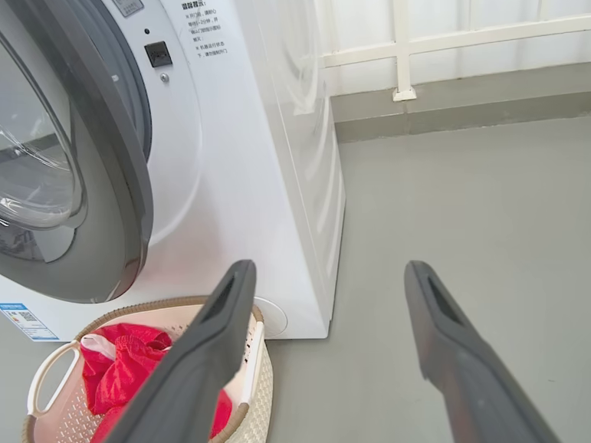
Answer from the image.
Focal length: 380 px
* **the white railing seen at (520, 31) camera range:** 102 centimetres
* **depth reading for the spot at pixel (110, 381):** 52 centimetres
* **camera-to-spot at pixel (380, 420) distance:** 49 centimetres
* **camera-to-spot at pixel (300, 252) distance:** 49 centimetres
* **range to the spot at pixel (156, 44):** 37 centimetres
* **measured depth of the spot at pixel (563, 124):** 97 centimetres
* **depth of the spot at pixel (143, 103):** 42 centimetres
